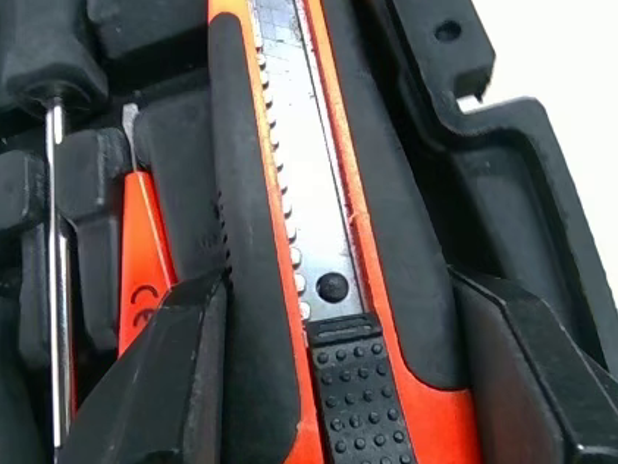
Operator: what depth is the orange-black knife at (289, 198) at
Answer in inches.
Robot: It's about 4.1 inches away.
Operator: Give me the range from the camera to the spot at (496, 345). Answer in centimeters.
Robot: 8.1 centimeters, roughly.
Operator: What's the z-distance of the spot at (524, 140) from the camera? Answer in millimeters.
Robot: Roughly 98 millimeters.
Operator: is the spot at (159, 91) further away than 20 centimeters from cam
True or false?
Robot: false
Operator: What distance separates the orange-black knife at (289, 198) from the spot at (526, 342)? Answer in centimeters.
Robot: I get 4.8 centimeters.
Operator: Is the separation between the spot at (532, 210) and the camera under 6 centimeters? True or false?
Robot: false
